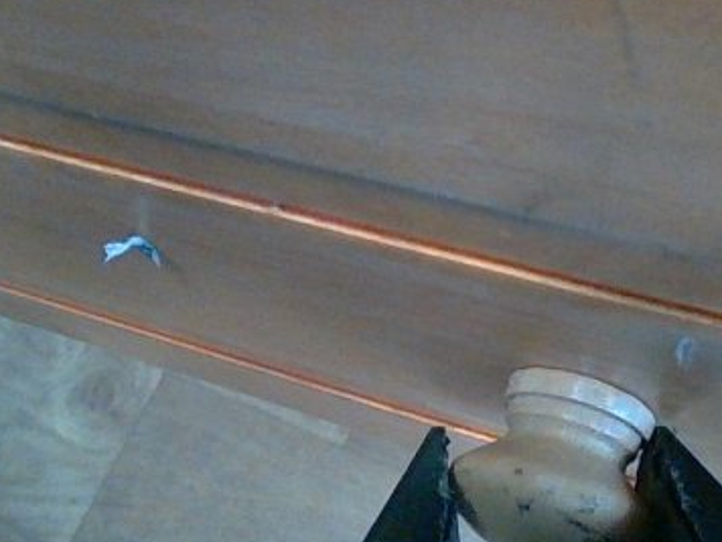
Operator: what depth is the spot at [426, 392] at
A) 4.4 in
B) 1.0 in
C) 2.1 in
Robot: A) 4.4 in
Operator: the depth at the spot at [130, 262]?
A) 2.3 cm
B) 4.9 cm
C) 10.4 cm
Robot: C) 10.4 cm
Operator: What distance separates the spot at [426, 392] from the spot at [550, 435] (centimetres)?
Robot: 2.8 cm
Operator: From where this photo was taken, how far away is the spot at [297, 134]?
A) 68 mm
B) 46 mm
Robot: A) 68 mm
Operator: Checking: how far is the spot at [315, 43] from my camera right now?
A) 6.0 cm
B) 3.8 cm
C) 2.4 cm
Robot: A) 6.0 cm
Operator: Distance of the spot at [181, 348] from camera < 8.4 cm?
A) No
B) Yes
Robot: A) No
